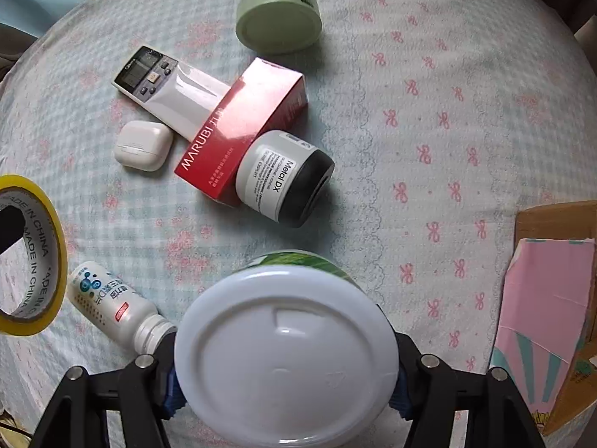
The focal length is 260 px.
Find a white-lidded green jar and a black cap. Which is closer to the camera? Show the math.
White-lidded green jar: at (285, 359), depth ≈ 6.5 cm
Black cap: at (307, 188), depth ≈ 16.5 cm
Comparison: 6.5 < 16.5
Answer: white-lidded green jar
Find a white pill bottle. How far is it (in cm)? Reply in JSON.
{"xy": [112, 304], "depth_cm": 18.8}
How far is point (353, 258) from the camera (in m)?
0.211
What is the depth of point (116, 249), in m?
0.234
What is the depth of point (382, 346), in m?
0.064
